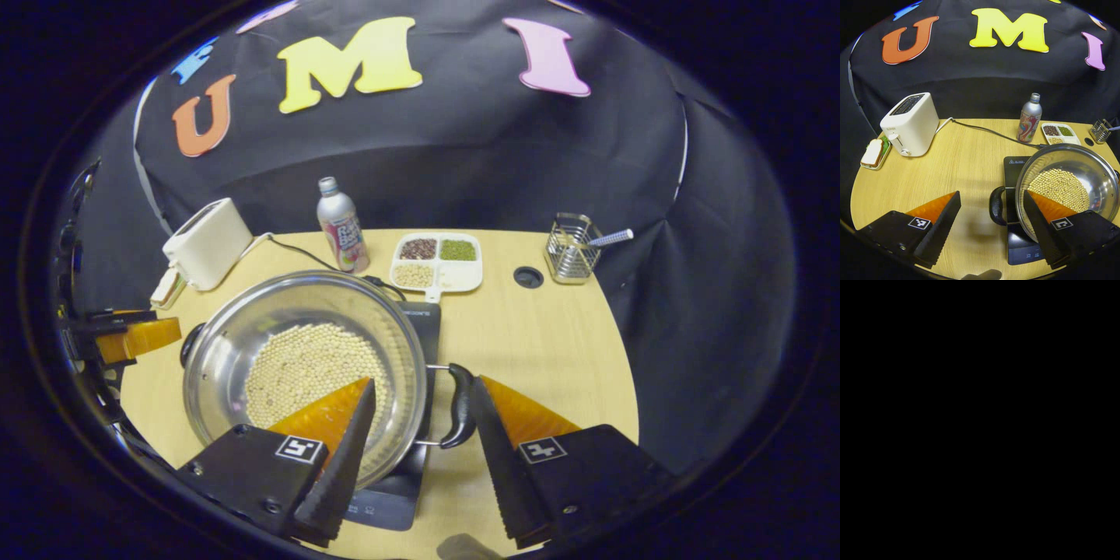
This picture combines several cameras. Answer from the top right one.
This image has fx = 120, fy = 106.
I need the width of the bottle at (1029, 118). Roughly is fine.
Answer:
0.05 metres
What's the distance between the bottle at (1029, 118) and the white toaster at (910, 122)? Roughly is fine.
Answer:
0.28 metres
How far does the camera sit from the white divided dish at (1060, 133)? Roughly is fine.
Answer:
0.38 metres
